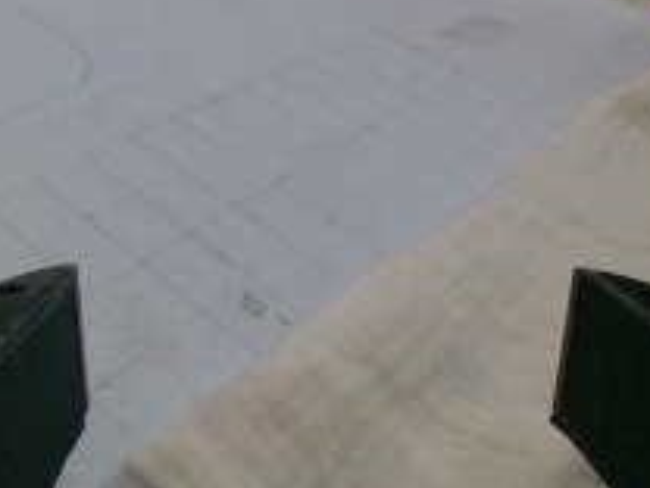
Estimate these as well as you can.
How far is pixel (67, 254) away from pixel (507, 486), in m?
About 0.128 metres.
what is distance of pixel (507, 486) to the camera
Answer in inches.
About 5.8 inches.
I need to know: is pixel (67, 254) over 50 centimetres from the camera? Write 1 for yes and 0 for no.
0
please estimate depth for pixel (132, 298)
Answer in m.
About 0.179 metres.
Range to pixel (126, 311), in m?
About 0.176 metres.
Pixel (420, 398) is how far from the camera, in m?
About 0.160 metres.
